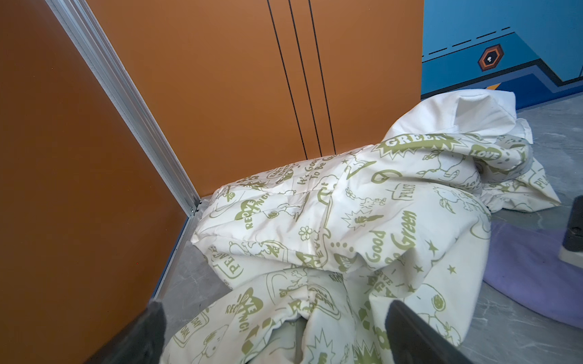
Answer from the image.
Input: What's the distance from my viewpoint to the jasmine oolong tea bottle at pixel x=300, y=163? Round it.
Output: No jasmine oolong tea bottle in view
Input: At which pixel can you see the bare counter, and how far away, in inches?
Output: Not in this picture
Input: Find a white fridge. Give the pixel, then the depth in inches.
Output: Not in view
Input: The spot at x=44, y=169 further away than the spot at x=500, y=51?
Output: No
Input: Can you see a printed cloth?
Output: Yes
